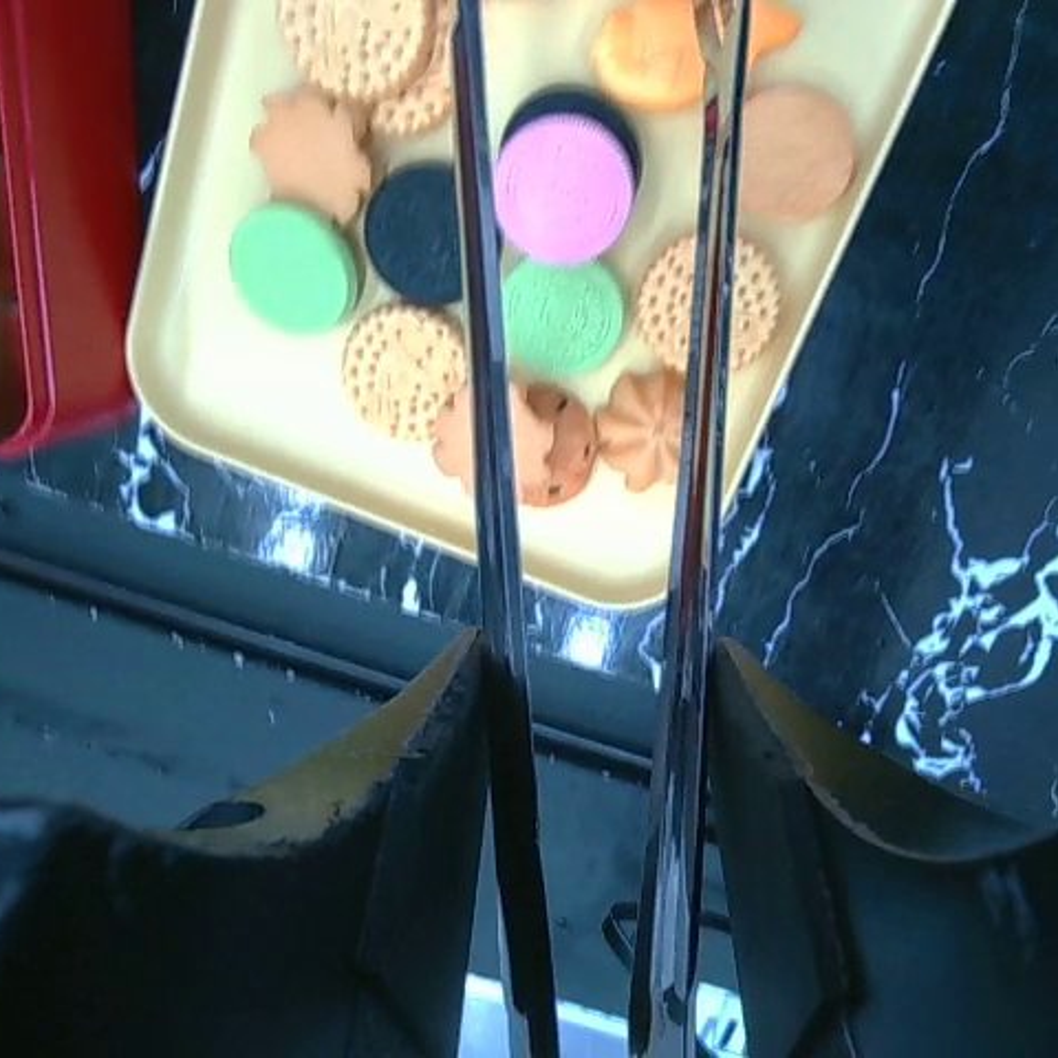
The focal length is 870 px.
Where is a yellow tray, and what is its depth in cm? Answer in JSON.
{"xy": [252, 397], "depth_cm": 31.8}
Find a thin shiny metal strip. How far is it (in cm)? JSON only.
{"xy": [525, 946], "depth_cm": 12.6}
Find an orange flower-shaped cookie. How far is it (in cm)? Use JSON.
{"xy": [305, 142], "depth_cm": 27.4}
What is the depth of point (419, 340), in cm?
29.6
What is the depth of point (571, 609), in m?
0.337
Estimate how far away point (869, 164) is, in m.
0.274
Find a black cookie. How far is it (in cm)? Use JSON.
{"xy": [413, 210], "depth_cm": 28.3}
